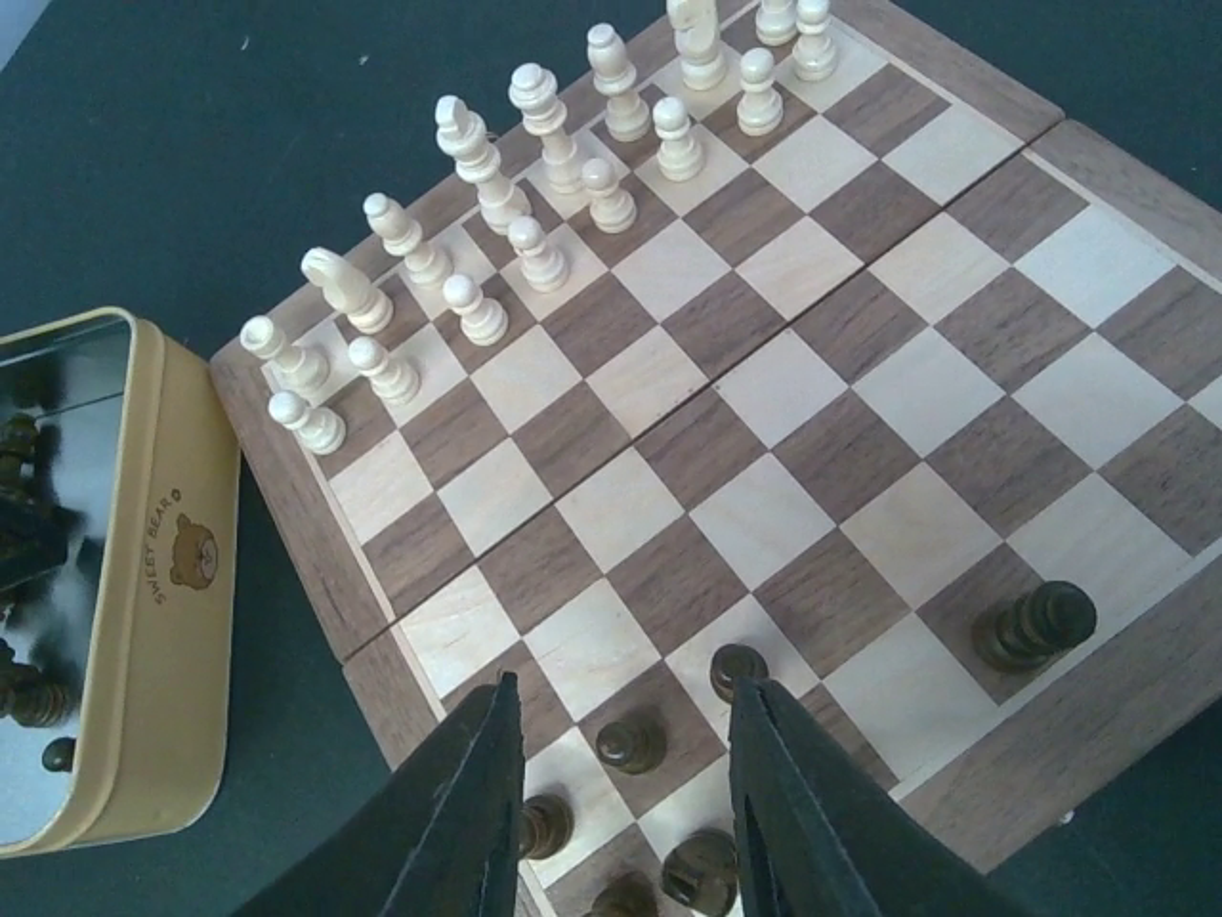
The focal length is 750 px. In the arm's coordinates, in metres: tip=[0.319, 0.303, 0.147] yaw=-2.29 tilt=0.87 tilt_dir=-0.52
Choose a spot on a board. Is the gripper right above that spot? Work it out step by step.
Board: at (913, 392)
Where the gripper would land: (722, 745)
Error right in the image ≈ 0.061 m
Error up in the image ≈ 0.094 m
Image right, in the arm's axes = (cos(yaw), sin(yaw)) = (cos(-2.29), sin(-2.29)) = (-0.659, -0.752)
Image up, in the arm's axes = (-sin(yaw), cos(yaw)) = (0.752, -0.659)
Move = error right · image right + error up · image up = 0.061 · (-0.659, -0.752) + 0.094 · (0.752, -0.659) = (0.030, -0.108) m
Goal = tip + move = (0.319, 0.303) + (0.030, -0.108) = (0.349, 0.195) m
Distance to move = √(0.030² + (-0.108)²) = 0.112 m
Lined up (within 0.02 m)? 0.112 ≥ 0.02, so no
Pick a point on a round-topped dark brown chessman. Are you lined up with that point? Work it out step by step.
Round-topped dark brown chessman: at (1016, 639)
Where the gripper would land: (722, 745)
Error right in the image ≈ 0.070 m
Error up in the image ≈ 0.020 m
Image right, in the arm's axes = (cos(yaw), sin(yaw)) = (cos(-2.29), sin(-2.29)) = (-0.659, -0.752)
Image up, in the arm's axes = (-sin(yaw), cos(yaw)) = (0.752, -0.659)
Move = error right · image right + error up · image up = 0.070 · (-0.659, -0.752) + 0.020 · (0.752, -0.659) = (-0.031, -0.066) m
Goal = tip + move = (0.319, 0.303) + (-0.031, -0.066) = (0.288, 0.237) m
Distance to move = √((-0.031)² + (-0.066)²) = 0.073 m
Lined up (within 0.02 m)? 0.073 ≥ 0.02, so no
